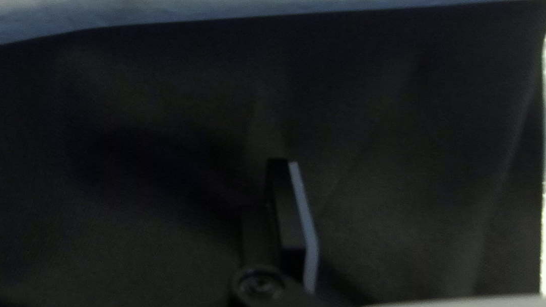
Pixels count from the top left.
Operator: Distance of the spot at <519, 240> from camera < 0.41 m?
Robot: yes
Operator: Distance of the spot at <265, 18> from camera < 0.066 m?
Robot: no
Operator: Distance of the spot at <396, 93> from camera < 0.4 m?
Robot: yes
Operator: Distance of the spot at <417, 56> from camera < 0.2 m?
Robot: yes
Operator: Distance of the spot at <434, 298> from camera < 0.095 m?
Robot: no
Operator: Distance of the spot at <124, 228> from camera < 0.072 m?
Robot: no
